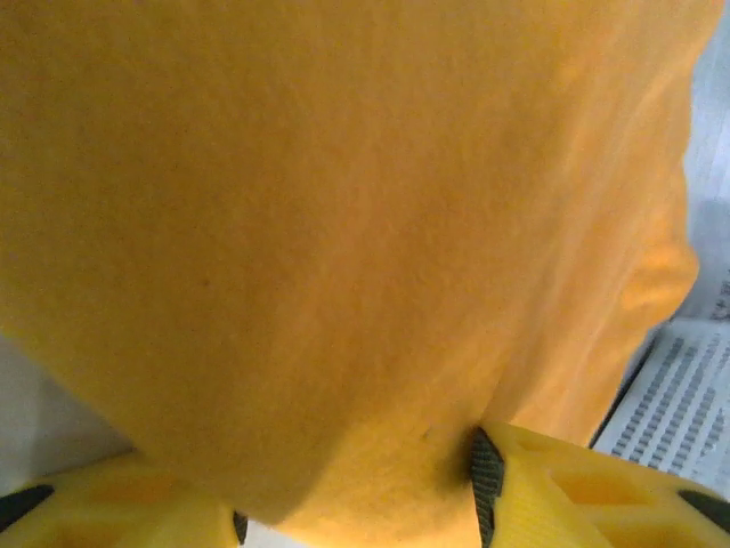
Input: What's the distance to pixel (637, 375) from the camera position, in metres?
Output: 0.458 m
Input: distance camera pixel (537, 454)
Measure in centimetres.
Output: 7.4 cm
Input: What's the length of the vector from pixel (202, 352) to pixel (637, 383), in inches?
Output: 19.5 in
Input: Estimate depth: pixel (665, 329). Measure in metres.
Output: 0.497 m
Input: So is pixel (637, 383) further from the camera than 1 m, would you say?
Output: no
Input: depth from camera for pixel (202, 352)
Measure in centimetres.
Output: 6.4 cm
